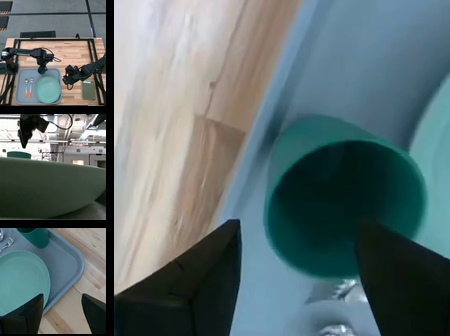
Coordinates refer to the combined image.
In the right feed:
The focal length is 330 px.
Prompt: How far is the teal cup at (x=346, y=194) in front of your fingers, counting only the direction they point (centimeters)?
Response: 11.7 cm.

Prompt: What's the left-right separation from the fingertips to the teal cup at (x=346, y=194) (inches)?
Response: Right: 1.8 in.

